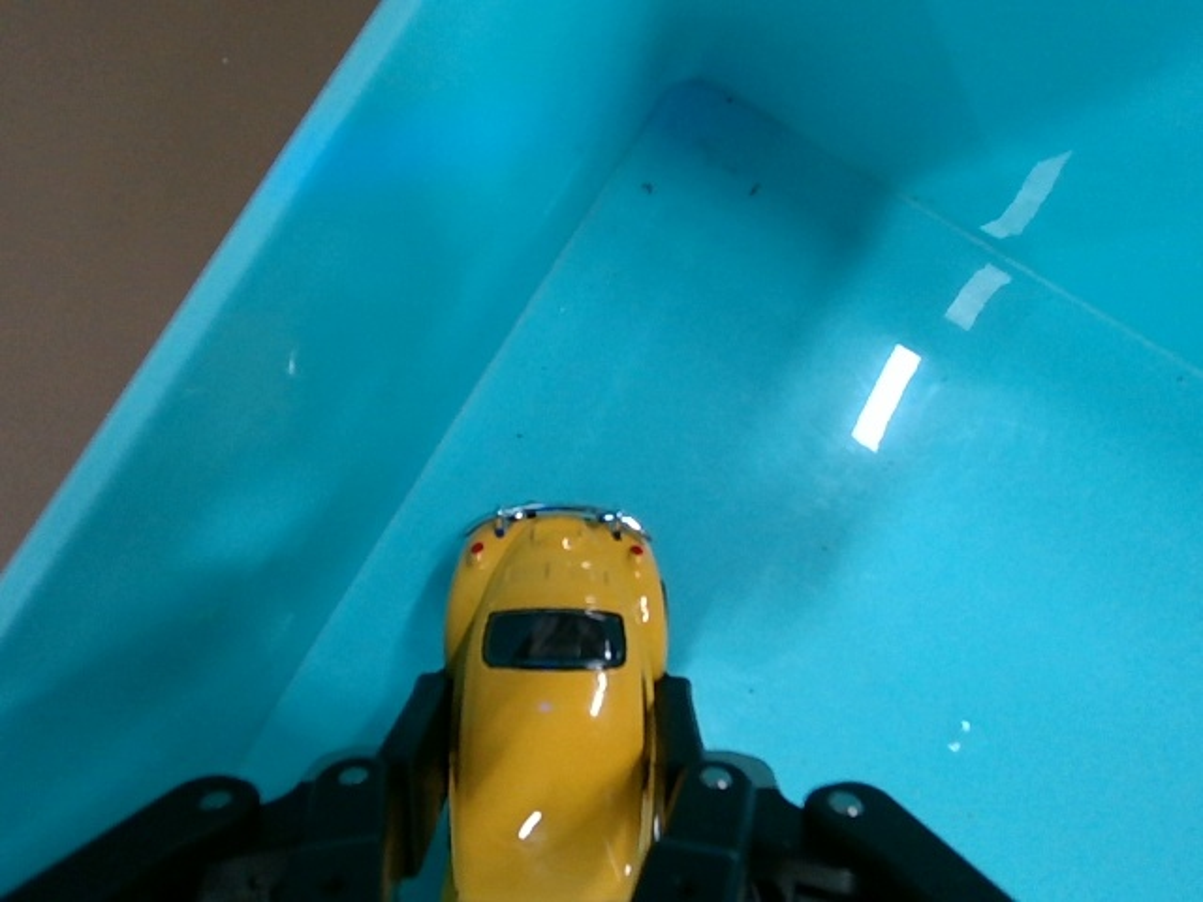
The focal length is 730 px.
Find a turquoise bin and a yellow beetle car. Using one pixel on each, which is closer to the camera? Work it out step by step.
Turquoise bin: pixel (816, 282), depth ≈ 18.6 cm
Yellow beetle car: pixel (557, 630), depth ≈ 13.5 cm
Comparison: 13.5 < 18.6
Closer: yellow beetle car
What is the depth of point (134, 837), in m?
0.101
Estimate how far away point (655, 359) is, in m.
0.186
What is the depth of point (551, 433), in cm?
18.5
